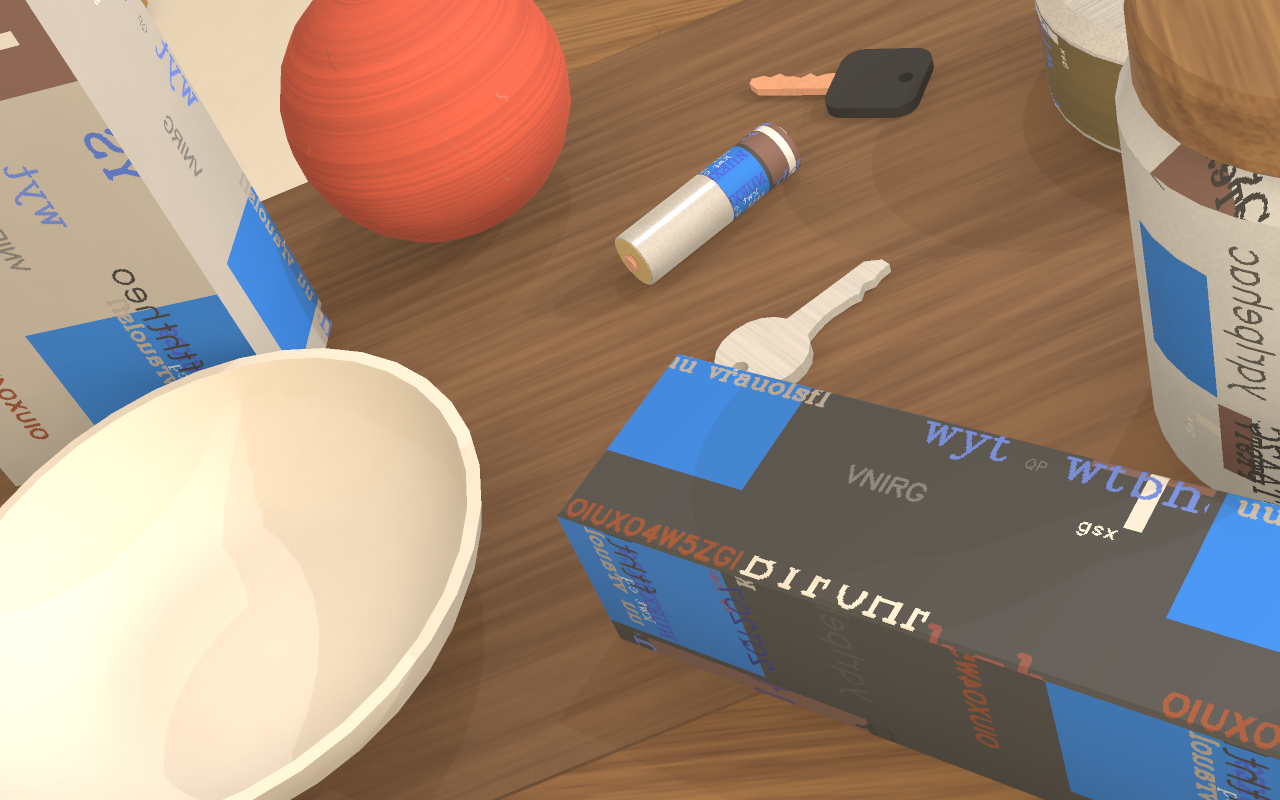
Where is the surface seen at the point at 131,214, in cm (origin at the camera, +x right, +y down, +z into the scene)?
(-11.0, -4.0, 36.0)

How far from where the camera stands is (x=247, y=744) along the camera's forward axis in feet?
1.116

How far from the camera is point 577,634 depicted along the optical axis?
33.9cm

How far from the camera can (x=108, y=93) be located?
346 mm

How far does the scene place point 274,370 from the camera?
0.383 meters

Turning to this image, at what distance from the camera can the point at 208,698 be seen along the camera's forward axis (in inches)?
13.86

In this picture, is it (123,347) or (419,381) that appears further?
(123,347)

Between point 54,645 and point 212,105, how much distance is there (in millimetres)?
2183

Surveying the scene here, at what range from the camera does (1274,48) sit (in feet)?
0.812

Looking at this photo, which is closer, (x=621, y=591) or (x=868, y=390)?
(x=621, y=591)

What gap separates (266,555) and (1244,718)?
0.722ft

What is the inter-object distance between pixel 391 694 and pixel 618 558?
0.158ft

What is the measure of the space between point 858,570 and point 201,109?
19.9 cm

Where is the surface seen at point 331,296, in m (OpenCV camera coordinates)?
(-0.082, -0.028, 0.444)

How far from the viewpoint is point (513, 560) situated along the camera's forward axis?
359 millimetres

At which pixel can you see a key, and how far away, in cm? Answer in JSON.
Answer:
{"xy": [795, 333], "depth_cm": 37.5}

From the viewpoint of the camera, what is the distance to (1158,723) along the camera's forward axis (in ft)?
0.800

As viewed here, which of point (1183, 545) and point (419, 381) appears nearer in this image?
point (1183, 545)
